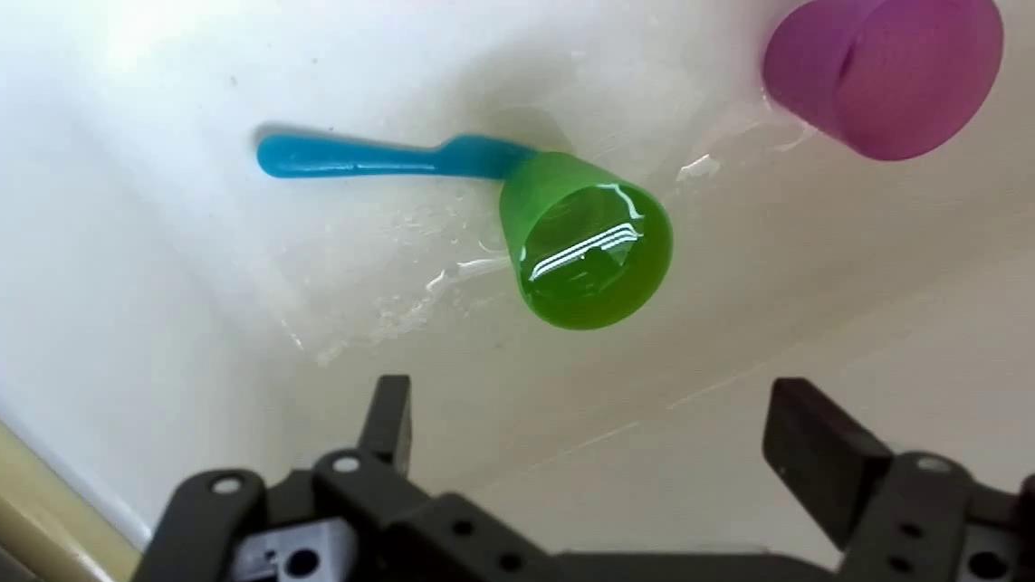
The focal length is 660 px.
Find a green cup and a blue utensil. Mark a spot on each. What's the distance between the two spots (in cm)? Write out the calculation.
Green cup: at (586, 223), depth ~ 33.8 cm
Blue utensil: at (296, 157), depth ~ 34.5 cm
Difference in the image plane ~ 15.3 cm
Depth difference = 34.5 - 33.8 = 0.7 cm
Straight-line distance = sqrt(difference in the image plane**2 + depth difference**2) = sqrt(15.3**2 + 0.7**2) = 15.3 cm
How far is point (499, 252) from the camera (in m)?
0.394
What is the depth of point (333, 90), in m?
0.339
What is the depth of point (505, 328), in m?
0.418
